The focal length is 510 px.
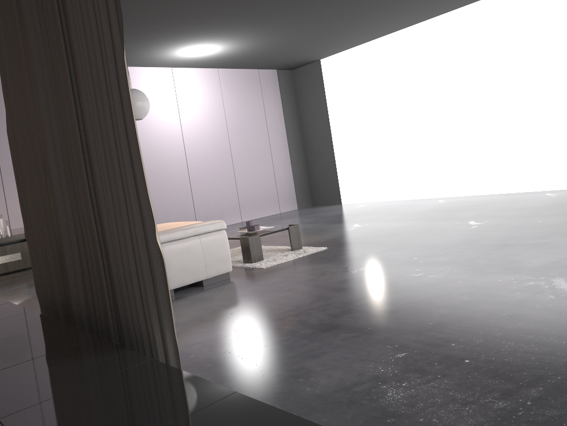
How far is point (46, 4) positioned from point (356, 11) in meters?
5.55

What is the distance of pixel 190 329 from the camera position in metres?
3.21

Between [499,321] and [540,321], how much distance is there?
182 millimetres

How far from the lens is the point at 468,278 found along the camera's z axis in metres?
3.36

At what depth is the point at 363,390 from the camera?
201cm

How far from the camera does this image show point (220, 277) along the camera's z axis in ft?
14.9

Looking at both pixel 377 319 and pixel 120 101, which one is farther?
pixel 377 319

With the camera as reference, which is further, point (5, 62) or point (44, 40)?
point (5, 62)

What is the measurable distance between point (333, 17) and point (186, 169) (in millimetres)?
3705

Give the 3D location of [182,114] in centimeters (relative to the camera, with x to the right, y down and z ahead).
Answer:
(-183, -178, 909)

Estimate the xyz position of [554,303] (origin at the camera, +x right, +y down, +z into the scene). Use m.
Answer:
(1.40, 0.47, 2.65)

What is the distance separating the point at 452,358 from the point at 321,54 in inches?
333

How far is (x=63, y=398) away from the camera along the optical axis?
161 cm

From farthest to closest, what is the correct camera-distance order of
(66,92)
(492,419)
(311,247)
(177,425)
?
(311,247)
(66,92)
(492,419)
(177,425)

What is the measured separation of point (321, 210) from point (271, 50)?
316cm

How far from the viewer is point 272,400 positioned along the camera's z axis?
6.75ft

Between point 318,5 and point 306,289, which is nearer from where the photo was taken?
point 306,289

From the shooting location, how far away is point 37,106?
2.83 metres

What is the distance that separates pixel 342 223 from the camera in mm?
7329

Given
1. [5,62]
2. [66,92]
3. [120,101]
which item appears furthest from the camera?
[5,62]

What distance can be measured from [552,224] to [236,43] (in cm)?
539

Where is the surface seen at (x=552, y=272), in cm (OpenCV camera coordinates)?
(170, 37, 322)

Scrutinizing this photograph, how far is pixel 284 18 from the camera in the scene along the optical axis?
23.0ft
